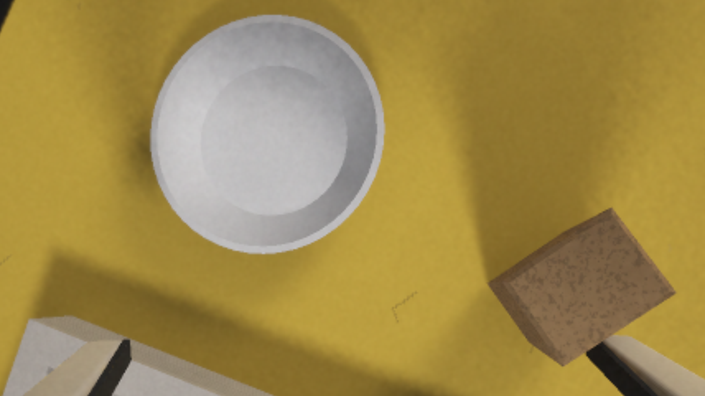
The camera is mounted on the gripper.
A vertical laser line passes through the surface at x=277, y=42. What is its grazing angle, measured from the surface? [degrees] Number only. 45
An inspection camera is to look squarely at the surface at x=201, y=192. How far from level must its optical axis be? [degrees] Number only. 45
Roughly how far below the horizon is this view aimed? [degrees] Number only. 80
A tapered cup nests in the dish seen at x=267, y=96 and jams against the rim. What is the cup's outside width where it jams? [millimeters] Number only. 51
